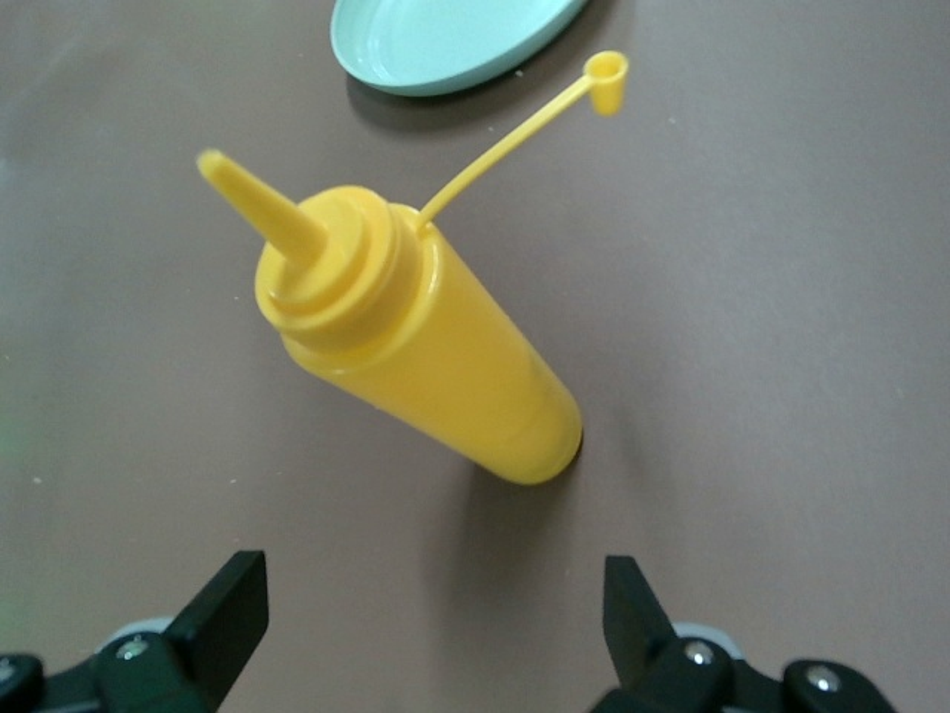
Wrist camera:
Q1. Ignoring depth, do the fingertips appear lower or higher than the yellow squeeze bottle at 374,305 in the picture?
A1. lower

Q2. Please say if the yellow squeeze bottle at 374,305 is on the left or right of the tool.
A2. left

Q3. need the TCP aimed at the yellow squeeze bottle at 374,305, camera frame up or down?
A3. up

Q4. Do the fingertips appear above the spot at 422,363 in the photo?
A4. no

